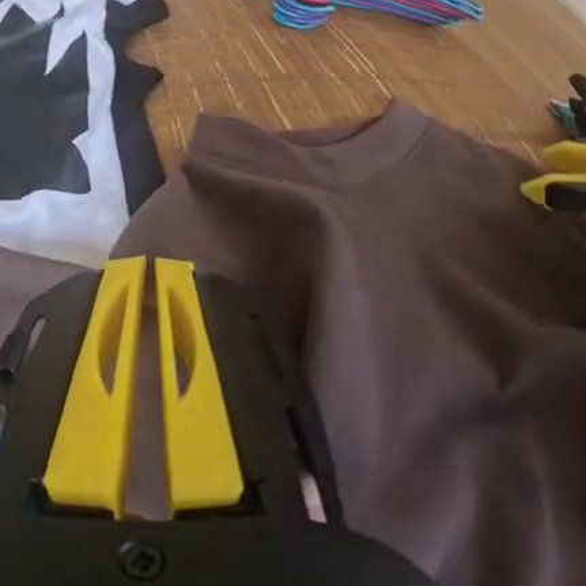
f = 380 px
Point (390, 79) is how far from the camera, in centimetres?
Roughly 42.7cm from the viewpoint.
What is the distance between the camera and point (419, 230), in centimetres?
That's 30.7cm.
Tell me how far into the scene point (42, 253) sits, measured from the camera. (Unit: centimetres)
21.9cm from the camera.
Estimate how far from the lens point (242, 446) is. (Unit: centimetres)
Around 7.2cm.
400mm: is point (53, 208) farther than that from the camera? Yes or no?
No
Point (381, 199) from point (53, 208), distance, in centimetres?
Roughly 25.8cm.
